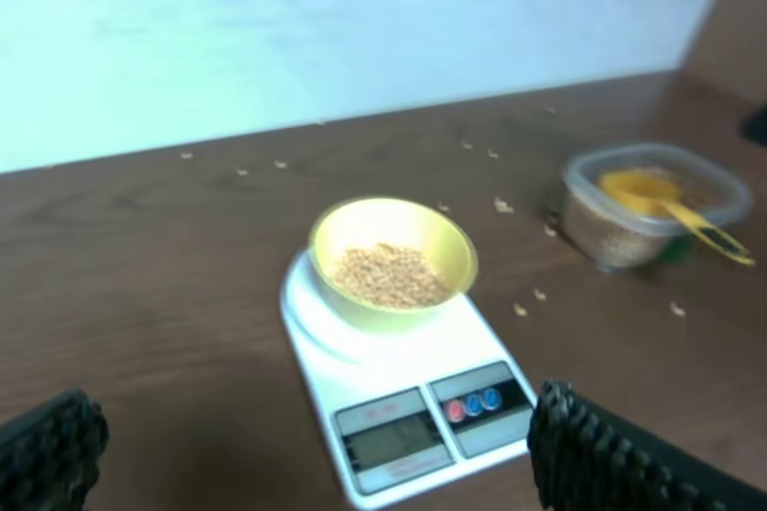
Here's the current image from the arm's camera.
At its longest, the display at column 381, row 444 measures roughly 6 cm.
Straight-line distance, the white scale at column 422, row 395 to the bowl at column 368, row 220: 15 cm.
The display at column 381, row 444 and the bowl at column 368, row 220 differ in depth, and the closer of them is the display.
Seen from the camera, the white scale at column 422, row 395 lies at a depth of 32 cm.
